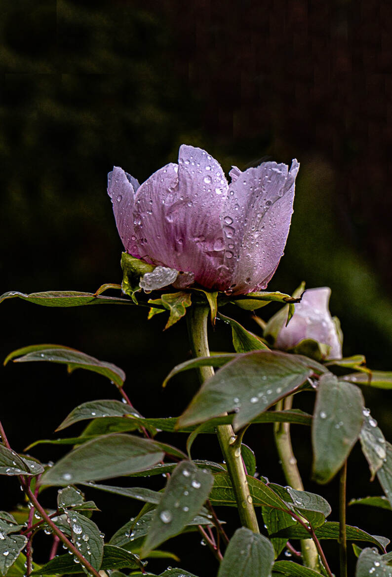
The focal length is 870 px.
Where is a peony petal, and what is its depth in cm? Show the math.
Location: (184, 217)
Edges: (181, 146), (196, 281)
Apparent size = sqrt((196 - 181)^2 + (281 - 146)^2) = 136 px
Real size: about 6.7 cm
Distance = focal length * real size / apparent size = 870 * 6.7 / 136 = 42.9 cm
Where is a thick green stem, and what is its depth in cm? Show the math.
Location: (222, 430)
Edges: (191, 307), (254, 532)
Apparent size = sqrt((254 - 191)^2 + (532 - 307)^2) = 234 px
Real size: about 10.9 cm
Distance = focal length * real size / apparent size = 870 * 10.9 / 234 = 40.5 cm
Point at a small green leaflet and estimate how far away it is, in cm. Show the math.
Location: (246, 387)
Edges: (178, 419), (304, 363)
Apparent size = sqrt((304 - 178)^2 + (419 - 363)^2) = 138 px
Real size: about 5.3 cm
Distance = focal length * real size / apparent size = 870 * 5.3 / 138 = 33.4 cm
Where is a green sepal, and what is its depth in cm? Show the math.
Location: (133, 274)
Edges: (133, 302), (134, 257)
Apparent size = sqrt((134 - 133)^2 + (302 - 257)^2) = 45 px
Real size: about 2.2 cm
Distance = focal length * real size / apparent size = 870 * 2.2 / 45 = 42.5 cm
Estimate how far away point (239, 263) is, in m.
0.43
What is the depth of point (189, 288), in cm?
43.0
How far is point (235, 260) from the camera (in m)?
0.43
